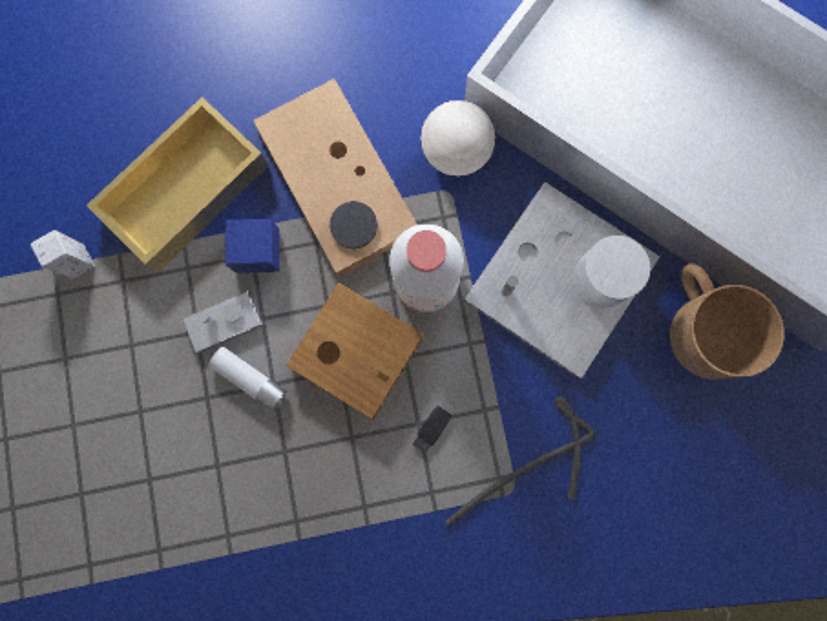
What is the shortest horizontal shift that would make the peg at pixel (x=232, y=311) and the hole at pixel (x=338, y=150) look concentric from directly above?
6.9 inches

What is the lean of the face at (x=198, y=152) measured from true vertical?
90°

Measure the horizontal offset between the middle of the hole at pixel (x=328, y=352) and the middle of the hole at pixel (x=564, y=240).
9.2 inches

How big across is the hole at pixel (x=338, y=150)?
0.7 inches

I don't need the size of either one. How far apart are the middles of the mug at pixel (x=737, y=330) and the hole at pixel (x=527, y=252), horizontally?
7.2 inches

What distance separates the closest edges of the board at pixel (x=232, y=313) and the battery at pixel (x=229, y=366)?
0.2 inches

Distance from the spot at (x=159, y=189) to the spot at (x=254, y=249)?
4.8 inches

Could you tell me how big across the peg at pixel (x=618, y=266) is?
2.1 inches

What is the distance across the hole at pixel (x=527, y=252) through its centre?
0.7 inches

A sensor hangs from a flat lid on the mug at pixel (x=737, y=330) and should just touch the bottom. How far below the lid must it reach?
2.2 inches

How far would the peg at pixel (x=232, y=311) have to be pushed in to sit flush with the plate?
0.3 inches

